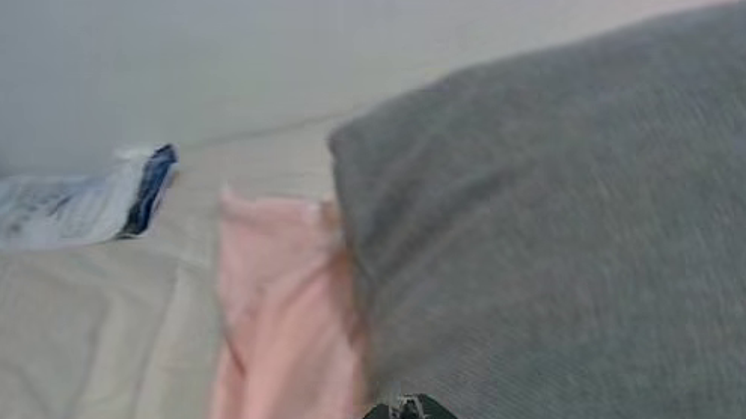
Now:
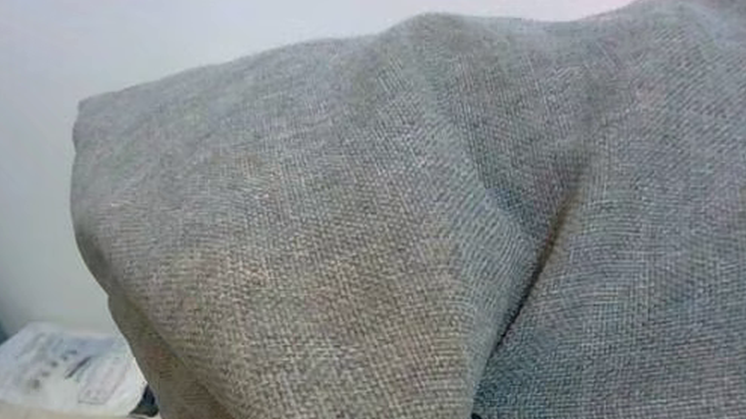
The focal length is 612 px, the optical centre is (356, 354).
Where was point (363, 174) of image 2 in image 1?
out of view
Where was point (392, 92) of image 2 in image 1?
out of view
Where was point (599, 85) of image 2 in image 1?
out of view
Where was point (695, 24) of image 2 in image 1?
out of view
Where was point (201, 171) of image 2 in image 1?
out of view
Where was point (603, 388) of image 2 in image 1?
out of view
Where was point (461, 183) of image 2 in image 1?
out of view
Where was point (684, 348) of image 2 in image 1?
out of view
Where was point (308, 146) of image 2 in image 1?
out of view
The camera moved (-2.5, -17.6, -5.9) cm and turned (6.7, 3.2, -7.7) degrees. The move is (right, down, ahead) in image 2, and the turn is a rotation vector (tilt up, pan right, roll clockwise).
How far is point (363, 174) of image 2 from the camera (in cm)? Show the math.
In image 1: out of view, so can't triangulate
Depth ≈ 9.7 cm
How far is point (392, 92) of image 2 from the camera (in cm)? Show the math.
In image 1: out of view, so can't triangulate
Depth ≈ 11.0 cm
